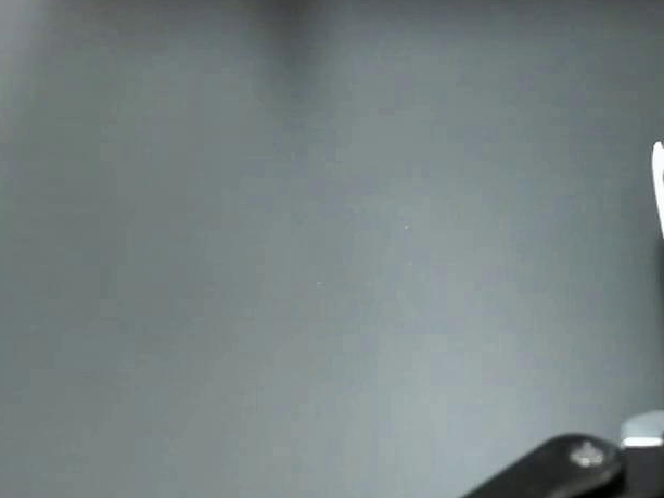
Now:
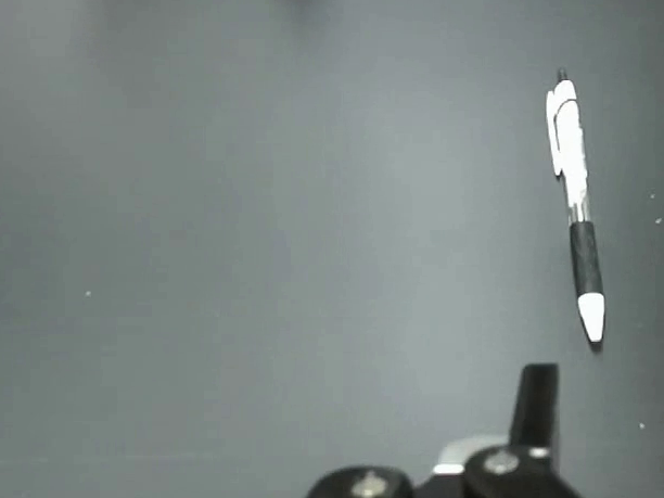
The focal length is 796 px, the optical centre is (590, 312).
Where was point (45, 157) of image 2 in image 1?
out of view
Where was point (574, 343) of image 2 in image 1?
out of view
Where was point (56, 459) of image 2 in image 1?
out of view
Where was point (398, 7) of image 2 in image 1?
[421, 80]
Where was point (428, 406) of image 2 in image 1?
out of view
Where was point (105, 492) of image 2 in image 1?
out of view
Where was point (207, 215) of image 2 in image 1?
[149, 359]
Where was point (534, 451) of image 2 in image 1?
on the gripper
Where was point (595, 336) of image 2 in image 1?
out of view
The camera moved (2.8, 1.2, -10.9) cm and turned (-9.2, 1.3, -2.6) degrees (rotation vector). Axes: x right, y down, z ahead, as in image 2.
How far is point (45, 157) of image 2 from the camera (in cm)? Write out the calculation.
Match in image 1: out of view, so can't triangulate
Depth by eye ≈ 34.2 cm
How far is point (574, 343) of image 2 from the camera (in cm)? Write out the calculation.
Match in image 1: out of view, so can't triangulate
Depth by eye ≈ 33.0 cm
